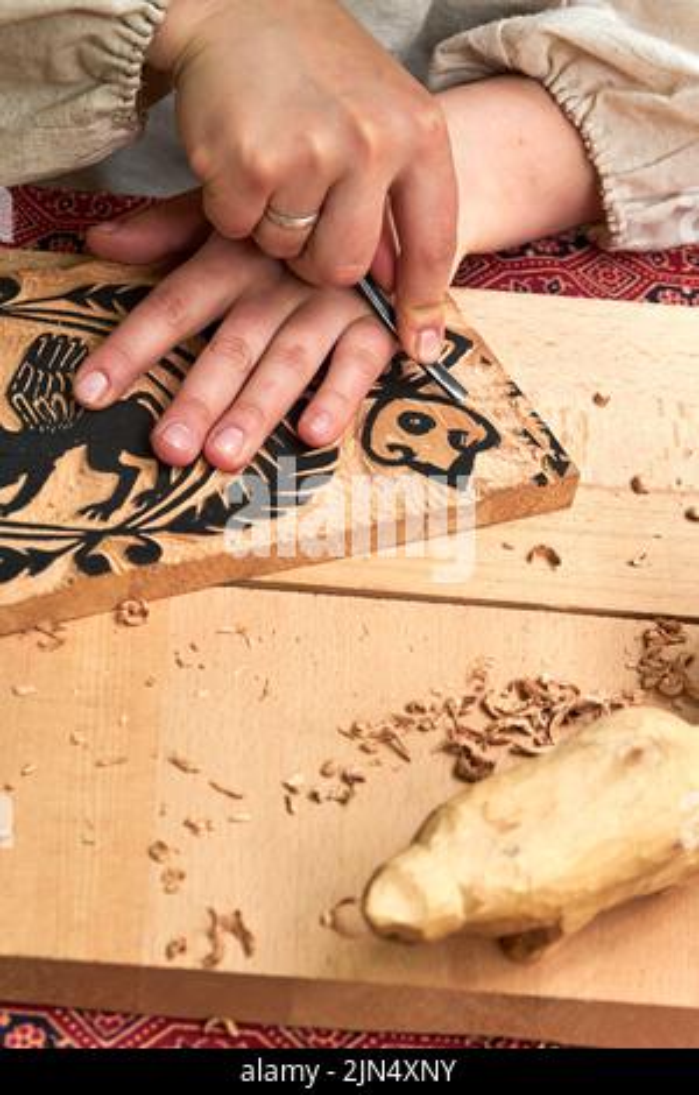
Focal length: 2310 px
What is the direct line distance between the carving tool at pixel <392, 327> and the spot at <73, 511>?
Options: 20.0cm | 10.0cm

20.0cm

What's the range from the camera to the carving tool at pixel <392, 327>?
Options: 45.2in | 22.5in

45.2in

